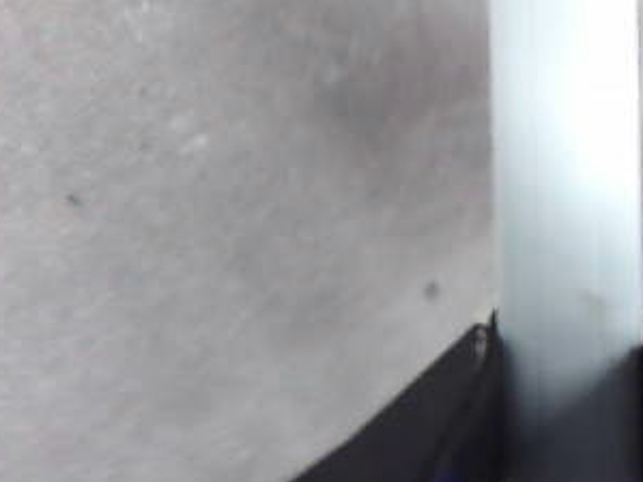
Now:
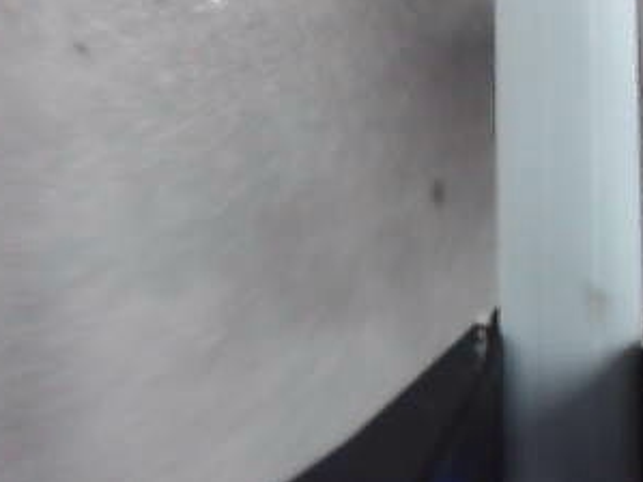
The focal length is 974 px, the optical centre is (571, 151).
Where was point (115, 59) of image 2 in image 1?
[107, 206]
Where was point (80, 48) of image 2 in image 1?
[72, 199]
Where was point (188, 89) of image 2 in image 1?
[182, 227]
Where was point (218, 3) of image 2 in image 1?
[201, 142]
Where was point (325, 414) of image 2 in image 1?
out of view
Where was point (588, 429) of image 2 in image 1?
moved
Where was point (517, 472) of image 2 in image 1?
moved
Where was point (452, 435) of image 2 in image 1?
on the gripper
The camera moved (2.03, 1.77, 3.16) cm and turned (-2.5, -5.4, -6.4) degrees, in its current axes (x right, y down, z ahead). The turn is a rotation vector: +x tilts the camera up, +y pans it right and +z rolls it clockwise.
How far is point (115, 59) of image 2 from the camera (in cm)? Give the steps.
Match in image 1: (107, 206)
Lens distortion: small
With the camera's turn undone = (107, 206) rotated by (2.5, 5.4, 6.4) degrees = (214, 117)
Parallax in x = 214 − 115 = 99 px
Pixels from centre = 214 − 571 = -357 px
Depth = (focal length × move right − pixels from centre × move ahead) / parallax = (974 × 2.03 − (-357) × 3.16) / 99 = (1977.22 − (-1128.12)) / 99 = 3105.34 / 99 = 31.4 cm
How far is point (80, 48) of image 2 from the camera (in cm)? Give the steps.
Match in image 1: (72, 199)
Lens distortion: small
With the camera's turn undone = (72, 199) rotated by (2.5, 5.4, 6.4) degrees = (183, 107)
Parallax in x = 183 − 80 = 103 px
Pixels from centre = 183 − 571 = -388 px
Depth = (focal length × move right − pixels from centre × move ahead) / parallax = (974 × 2.03 − (-388) × 3.16) / 103 = (1977.22 − (-1226.08)) / 103 = 3203.3 / 103 = 31.1 cm
